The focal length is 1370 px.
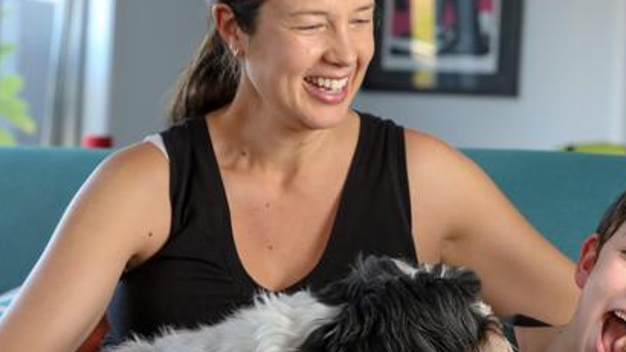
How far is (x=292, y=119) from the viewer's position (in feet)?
6.94

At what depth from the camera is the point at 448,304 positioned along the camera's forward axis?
1.60 m

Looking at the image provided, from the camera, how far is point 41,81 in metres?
5.97

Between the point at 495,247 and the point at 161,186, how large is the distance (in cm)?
54

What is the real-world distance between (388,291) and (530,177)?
1.05 m

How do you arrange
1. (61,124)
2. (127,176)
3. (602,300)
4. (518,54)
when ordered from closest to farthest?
(602,300) < (127,176) < (61,124) < (518,54)

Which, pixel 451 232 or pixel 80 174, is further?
pixel 80 174

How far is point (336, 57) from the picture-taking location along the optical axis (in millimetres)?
2046

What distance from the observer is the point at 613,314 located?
5.76 ft

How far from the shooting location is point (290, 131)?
2157mm

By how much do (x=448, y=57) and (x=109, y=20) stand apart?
210 cm

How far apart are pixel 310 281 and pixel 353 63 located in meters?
0.34

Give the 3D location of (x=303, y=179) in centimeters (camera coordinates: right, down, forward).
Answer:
(-2, 0, 223)

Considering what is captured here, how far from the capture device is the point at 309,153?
7.29ft

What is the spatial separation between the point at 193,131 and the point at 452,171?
0.42 metres

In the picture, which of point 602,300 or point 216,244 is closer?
point 602,300

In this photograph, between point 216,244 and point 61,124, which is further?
point 61,124

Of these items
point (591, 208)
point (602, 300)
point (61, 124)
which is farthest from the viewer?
point (61, 124)

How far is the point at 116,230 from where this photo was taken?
2.02m

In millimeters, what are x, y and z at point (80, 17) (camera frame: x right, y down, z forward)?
(-998, -681, 5919)

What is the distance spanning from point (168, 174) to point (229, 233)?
132mm

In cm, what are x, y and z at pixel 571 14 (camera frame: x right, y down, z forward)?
(133, -83, 703)

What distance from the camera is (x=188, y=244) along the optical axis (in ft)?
6.92
